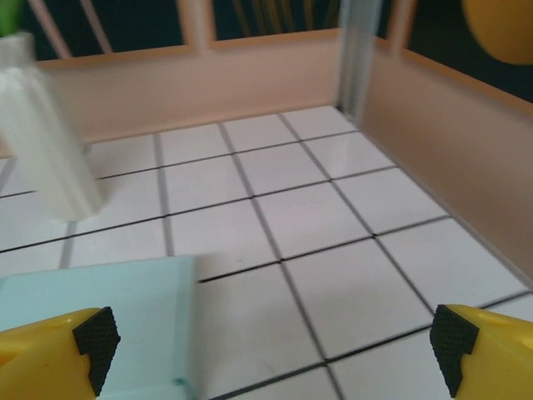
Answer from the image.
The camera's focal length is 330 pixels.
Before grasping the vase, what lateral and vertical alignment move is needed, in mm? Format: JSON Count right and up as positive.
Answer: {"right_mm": -205, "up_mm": 1}
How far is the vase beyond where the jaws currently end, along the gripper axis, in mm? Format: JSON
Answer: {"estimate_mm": 218}
